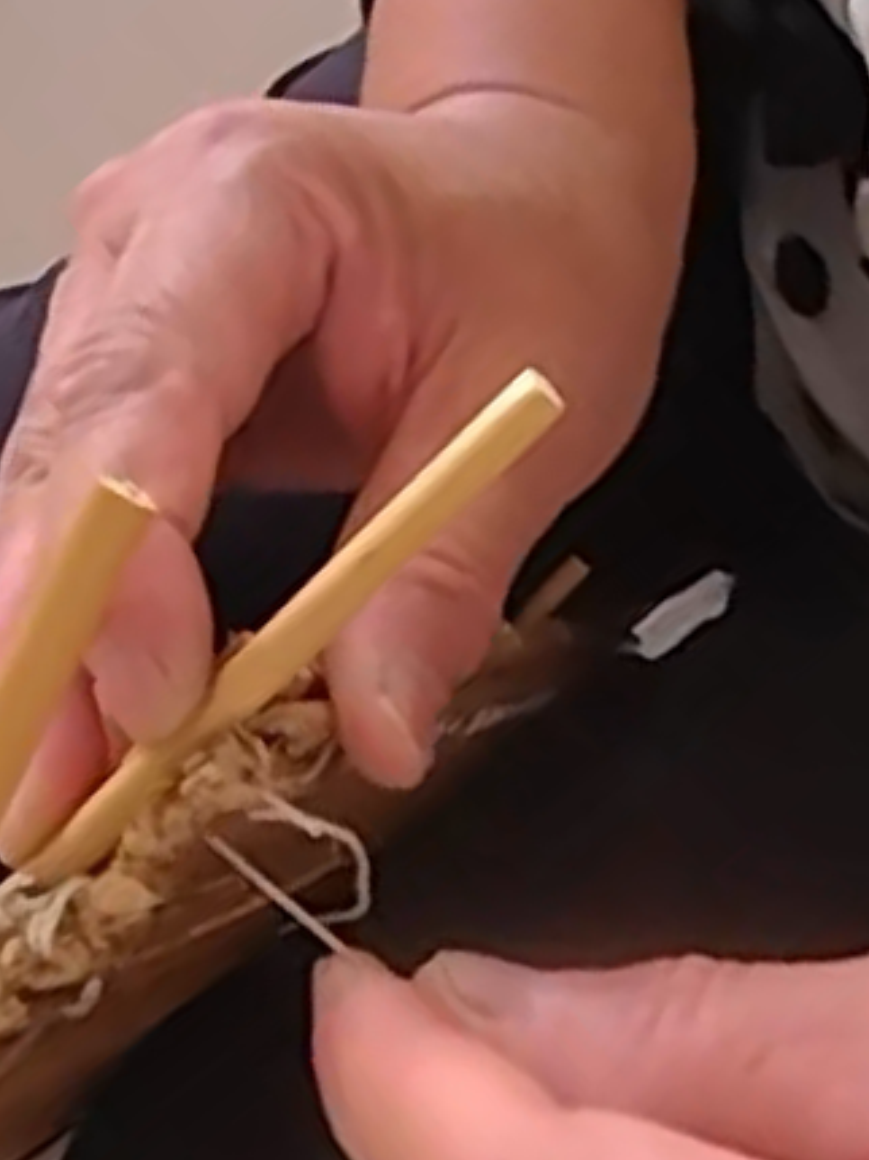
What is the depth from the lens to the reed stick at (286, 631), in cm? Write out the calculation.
Edge pixels: (38, 883), (552, 386)
True size parallel to the image plane ≈ 7.5 cm
Size in the image = √((552 - 38)² + (883 - 386)²) = 715 px
Focal length ≈ 1720 px
Distance = focal length × true size / size in the image = 1720 × 7.5 / 715 = 18.0 cm
